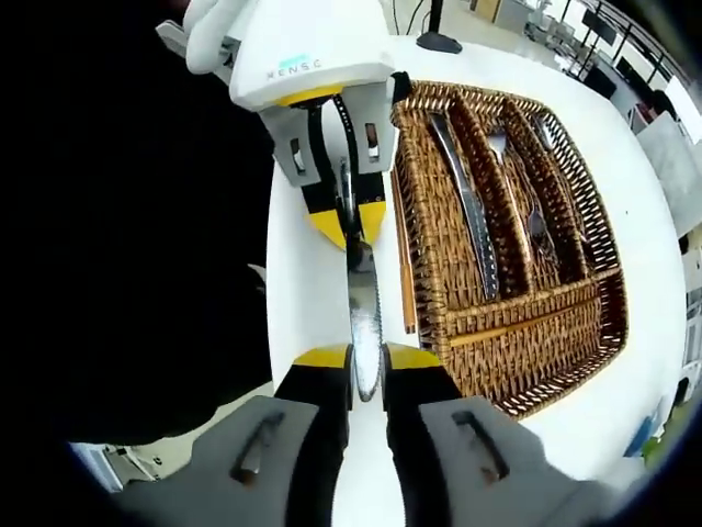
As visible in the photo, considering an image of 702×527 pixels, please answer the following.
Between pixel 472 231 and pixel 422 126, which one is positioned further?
pixel 422 126

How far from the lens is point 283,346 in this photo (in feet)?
0.585

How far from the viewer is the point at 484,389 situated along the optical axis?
156mm

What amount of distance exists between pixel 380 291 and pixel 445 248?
0.071m

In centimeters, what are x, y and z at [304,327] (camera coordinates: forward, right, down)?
(18.4, -4.9, 7.0)

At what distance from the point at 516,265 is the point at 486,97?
0.740ft

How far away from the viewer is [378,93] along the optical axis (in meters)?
0.115

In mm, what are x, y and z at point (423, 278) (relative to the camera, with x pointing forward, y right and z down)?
(170, 46, 24)

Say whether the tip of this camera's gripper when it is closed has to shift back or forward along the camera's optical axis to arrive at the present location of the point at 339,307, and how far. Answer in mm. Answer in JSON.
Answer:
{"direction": "forward", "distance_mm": 62}

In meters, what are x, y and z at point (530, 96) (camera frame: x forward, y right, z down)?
(0.303, 0.342, -0.305)

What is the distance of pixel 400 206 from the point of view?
0.710ft

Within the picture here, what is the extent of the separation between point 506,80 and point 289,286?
533 mm

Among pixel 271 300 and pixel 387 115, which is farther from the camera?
pixel 271 300

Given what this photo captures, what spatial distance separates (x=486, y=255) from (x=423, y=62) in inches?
14.73

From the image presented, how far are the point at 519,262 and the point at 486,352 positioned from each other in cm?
8.4

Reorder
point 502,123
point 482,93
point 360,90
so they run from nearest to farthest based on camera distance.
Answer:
point 360,90 → point 482,93 → point 502,123

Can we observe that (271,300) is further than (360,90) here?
Yes

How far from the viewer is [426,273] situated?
0.160m

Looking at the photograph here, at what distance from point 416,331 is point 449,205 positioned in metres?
0.121

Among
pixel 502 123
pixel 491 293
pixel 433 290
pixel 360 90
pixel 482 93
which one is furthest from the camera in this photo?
pixel 502 123

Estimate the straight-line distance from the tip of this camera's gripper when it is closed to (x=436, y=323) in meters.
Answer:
0.040

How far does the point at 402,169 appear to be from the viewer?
0.696ft

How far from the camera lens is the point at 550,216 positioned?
0.194 metres

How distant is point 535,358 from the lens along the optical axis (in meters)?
0.160

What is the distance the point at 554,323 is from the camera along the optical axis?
168 mm

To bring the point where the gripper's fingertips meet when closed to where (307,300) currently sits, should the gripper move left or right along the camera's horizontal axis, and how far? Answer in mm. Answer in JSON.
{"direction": "left", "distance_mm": 58}

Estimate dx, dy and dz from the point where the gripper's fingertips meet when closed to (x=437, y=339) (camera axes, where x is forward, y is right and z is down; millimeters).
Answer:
(9, 37, 6)
